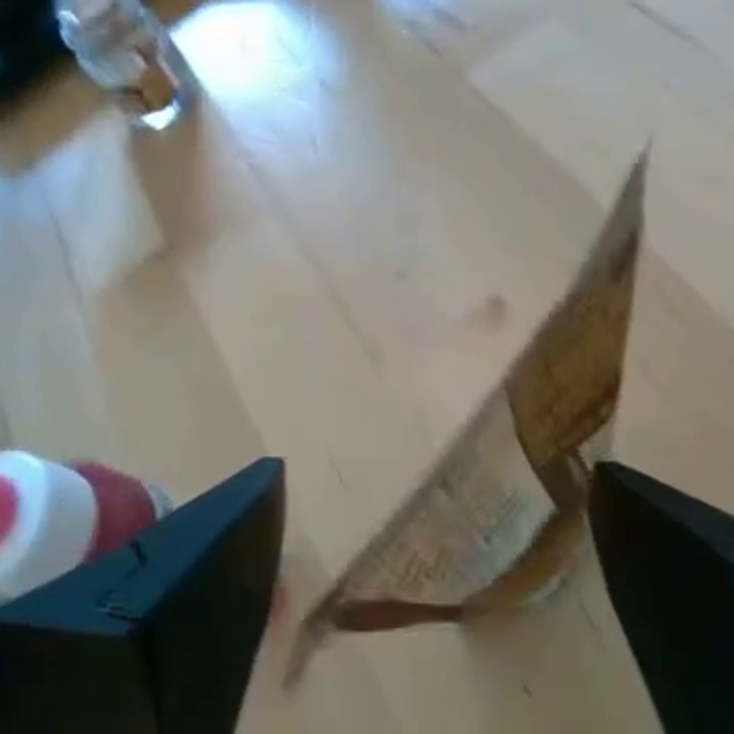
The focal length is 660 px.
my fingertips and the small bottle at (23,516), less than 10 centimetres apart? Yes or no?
yes
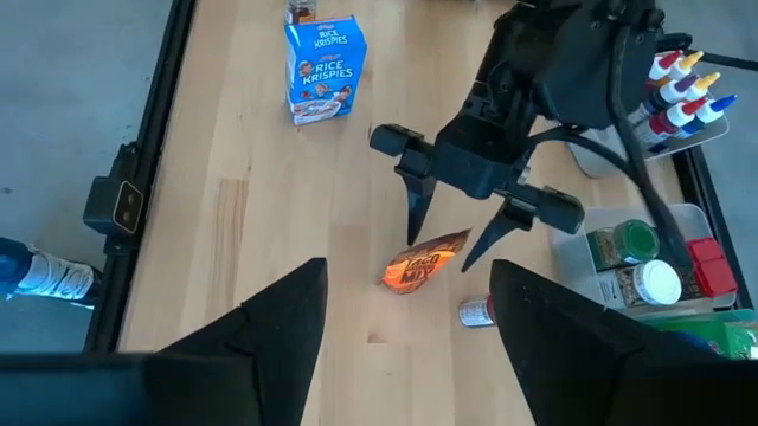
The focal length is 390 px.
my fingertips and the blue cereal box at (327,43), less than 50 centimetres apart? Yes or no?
yes
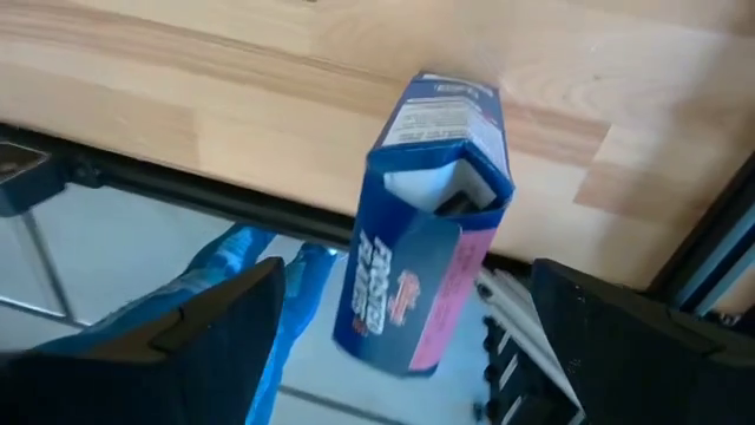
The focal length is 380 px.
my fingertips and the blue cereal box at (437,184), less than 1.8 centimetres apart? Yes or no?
no
